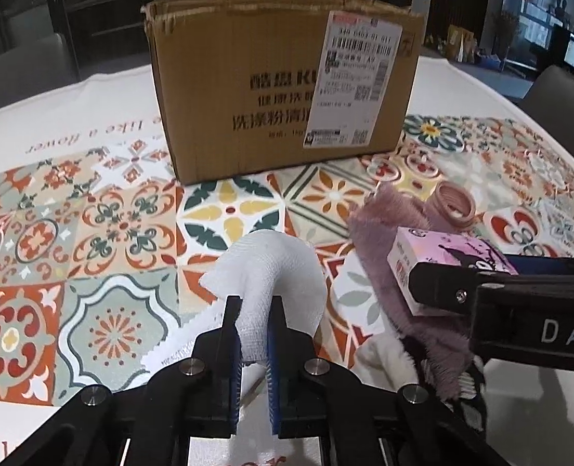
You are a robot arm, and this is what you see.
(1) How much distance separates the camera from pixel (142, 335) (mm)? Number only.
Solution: 178
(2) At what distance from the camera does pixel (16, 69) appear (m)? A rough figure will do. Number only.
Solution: 0.43
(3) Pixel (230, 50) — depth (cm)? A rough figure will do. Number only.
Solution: 19
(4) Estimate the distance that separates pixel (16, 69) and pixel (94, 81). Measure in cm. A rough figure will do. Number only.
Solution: 23
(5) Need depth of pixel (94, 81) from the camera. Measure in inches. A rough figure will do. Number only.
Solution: 19
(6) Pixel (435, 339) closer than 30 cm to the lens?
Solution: Yes
